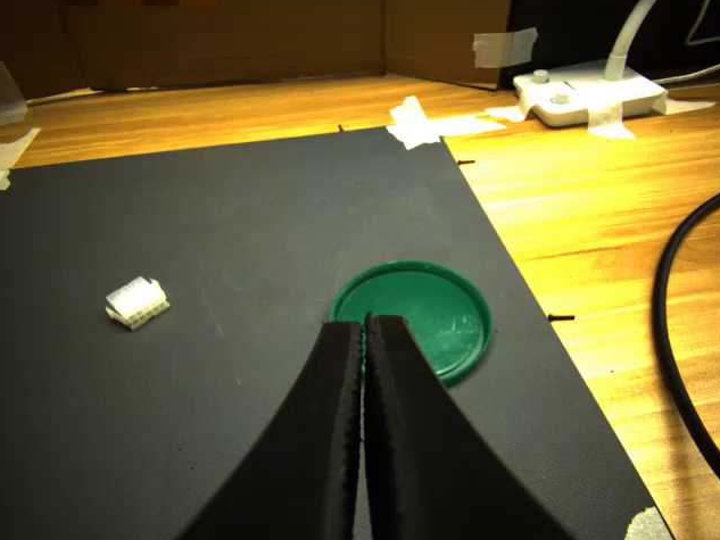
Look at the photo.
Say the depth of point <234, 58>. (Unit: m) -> approx. 0.602 m
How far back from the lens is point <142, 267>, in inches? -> approx. 15.1 in
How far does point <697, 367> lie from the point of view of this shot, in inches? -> approx. 12.4 in
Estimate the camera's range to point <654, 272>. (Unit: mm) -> approx. 363 mm
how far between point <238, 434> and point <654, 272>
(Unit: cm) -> approx. 22.7 cm
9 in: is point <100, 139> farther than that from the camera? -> yep
